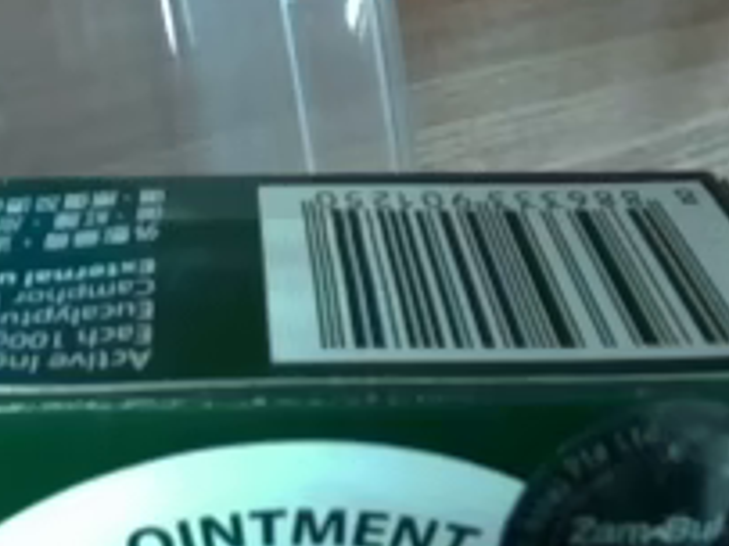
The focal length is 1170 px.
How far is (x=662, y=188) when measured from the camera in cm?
8.1

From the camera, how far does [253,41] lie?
0.289 metres

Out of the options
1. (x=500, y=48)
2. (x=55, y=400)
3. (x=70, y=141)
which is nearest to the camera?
(x=55, y=400)

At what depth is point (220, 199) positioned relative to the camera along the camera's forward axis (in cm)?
7.7

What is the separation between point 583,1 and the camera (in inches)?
13.00

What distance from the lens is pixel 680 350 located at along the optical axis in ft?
0.218

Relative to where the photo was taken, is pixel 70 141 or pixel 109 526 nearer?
pixel 109 526

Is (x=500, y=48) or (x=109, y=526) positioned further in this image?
(x=500, y=48)

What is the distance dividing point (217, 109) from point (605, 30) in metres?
0.118

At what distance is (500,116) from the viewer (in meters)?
0.325

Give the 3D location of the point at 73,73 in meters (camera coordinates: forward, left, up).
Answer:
(0.271, 0.070, 0.048)

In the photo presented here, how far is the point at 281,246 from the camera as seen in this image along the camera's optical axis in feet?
0.238

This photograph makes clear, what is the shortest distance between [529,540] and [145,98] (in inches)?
9.03

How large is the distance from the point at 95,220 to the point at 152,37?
21.4cm

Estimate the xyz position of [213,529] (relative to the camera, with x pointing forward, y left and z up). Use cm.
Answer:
(6.5, 0.8, -1.4)

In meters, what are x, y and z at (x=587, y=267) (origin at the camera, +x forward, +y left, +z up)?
(0.073, -0.013, 0.000)

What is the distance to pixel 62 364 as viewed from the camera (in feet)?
0.205

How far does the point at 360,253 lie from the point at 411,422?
0.045 ft

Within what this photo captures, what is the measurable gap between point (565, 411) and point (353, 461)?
0.46 inches

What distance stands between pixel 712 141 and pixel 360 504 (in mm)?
316

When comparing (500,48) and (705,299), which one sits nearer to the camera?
(705,299)

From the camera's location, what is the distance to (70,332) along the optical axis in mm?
65

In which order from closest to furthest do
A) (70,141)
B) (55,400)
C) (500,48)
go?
(55,400) < (70,141) < (500,48)
